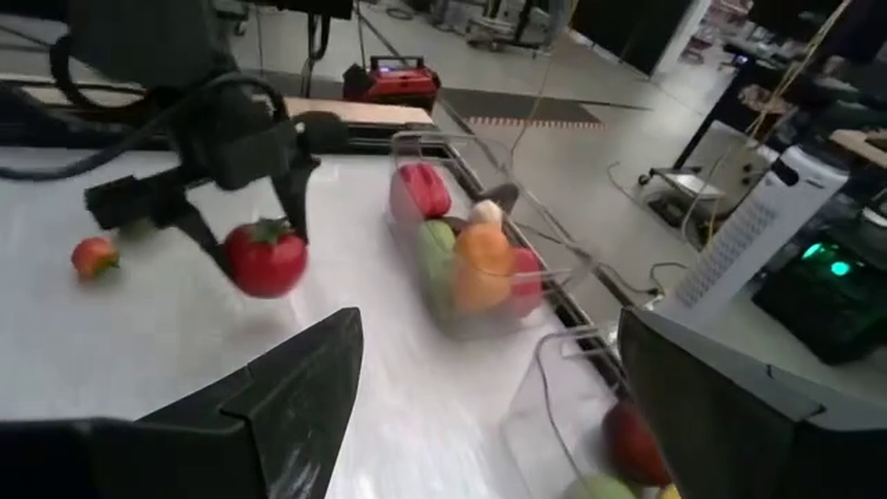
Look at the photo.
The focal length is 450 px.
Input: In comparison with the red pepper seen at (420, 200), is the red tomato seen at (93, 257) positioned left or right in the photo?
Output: left
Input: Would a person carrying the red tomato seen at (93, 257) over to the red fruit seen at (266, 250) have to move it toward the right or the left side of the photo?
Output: right
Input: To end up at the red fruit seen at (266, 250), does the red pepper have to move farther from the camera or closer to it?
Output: closer
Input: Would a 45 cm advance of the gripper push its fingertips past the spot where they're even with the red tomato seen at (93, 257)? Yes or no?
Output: yes
